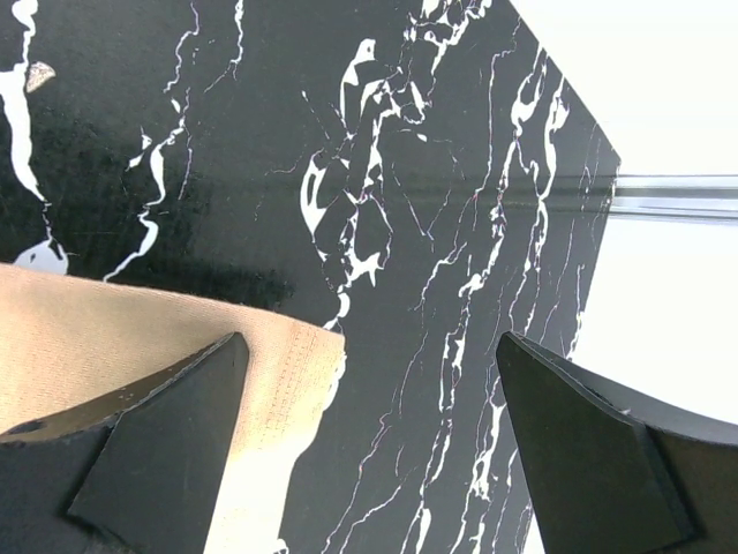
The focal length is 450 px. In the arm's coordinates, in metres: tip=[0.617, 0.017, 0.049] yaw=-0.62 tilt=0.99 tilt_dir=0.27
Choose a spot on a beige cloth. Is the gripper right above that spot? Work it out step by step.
Beige cloth: at (77, 337)
Going straight down, the gripper lands at: (326, 328)
Offset right in the picture ≈ -0.076 m
Offset up in the picture ≈ 0.010 m
Picture right, in the arm's axes = (cos(yaw), sin(yaw)) = (cos(-0.62), sin(-0.62)) = (0.814, -0.581)
Picture up, in the arm's axes = (-sin(yaw), cos(yaw)) = (0.581, 0.814)
Move = offset right × picture right + offset up × picture up = -0.076 × (0.814, -0.581) + 0.010 × (0.581, 0.814) = (-0.056, 0.052) m
New position = tip + move = (0.617, 0.017) + (-0.056, 0.052) = (0.561, 0.069) m
Length of the move = √((-0.056)² + 0.052²) = 0.076 m
Lined up (within 0.02 m)? 0.076 ≥ 0.02, so no
